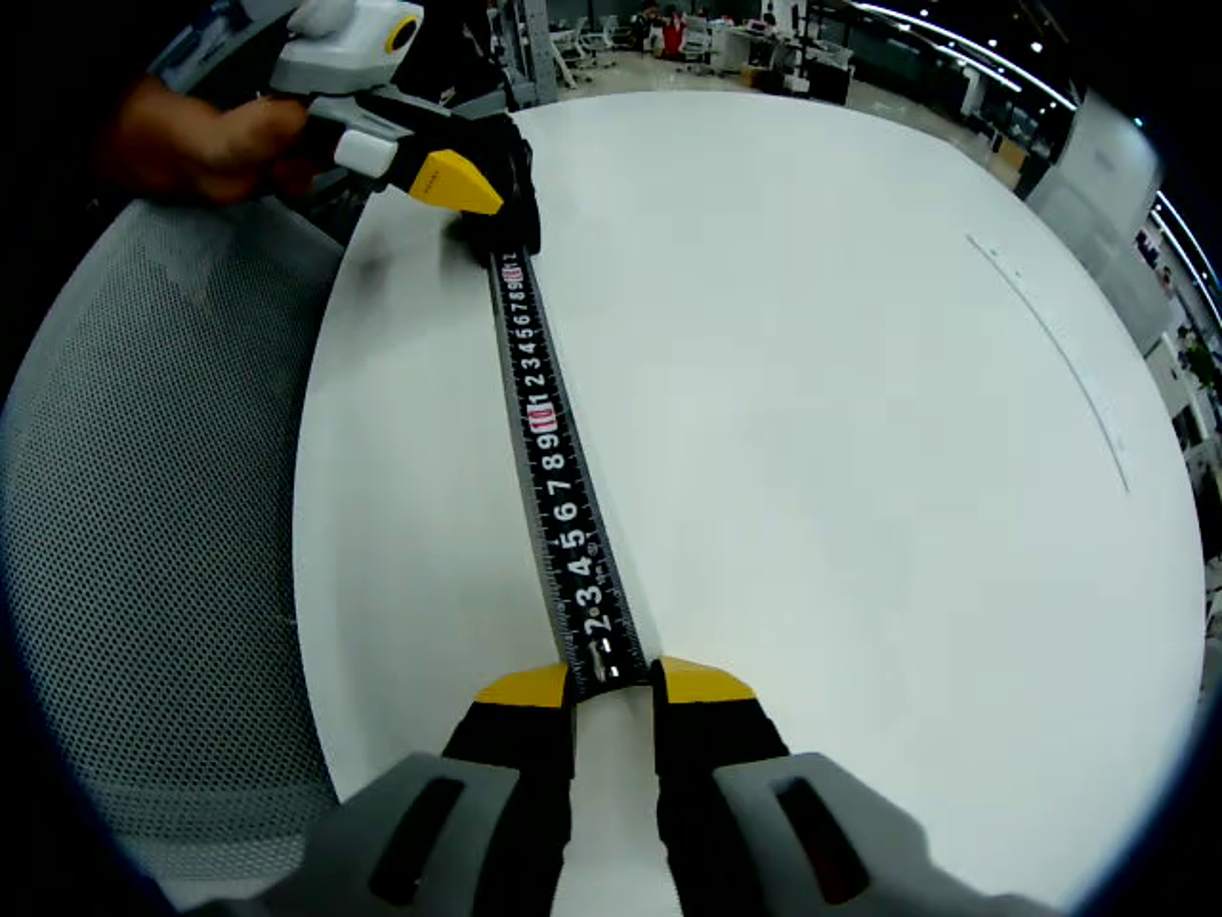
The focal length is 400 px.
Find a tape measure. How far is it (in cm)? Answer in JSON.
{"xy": [583, 591], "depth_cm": 12.4}
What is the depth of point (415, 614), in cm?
14.0
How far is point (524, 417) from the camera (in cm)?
16.1
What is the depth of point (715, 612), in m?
0.135
